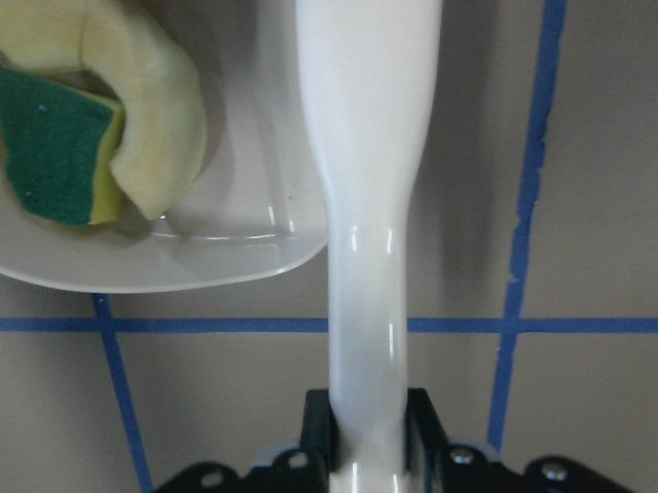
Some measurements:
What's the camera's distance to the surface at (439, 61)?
That's 8.7in.
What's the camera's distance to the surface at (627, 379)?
That's 11.1in.
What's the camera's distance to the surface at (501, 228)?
That's 9.9in.
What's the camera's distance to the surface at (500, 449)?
That's 12.1in.
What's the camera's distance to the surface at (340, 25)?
That's 5.2in.
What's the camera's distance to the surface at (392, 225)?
That's 5.6in.
